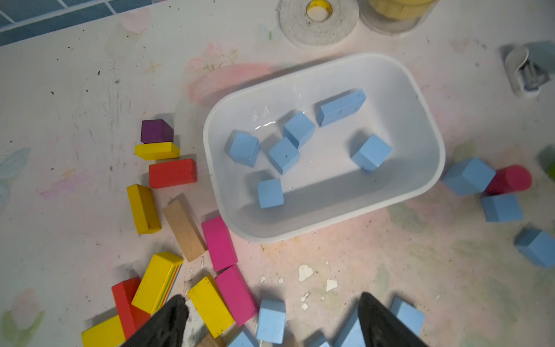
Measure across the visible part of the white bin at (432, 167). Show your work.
True size ≈ 25.3 cm
Edge pixels: (211, 181), (429, 109)
Size in the image = √((429 - 211)² + (181 - 109)²) = 230 px
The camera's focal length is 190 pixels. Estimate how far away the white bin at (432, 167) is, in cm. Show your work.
Distance from the camera = focal length × true size / size in the image = 190 × 25.3 / 230 = 20.9 cm
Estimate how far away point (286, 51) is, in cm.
30.2
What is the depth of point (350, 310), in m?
0.24
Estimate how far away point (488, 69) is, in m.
0.28
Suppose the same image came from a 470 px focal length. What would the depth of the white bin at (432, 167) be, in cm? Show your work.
Distance from the camera = focal length × true size / size in the image = 470 × 25.3 / 230 = 51.7 cm
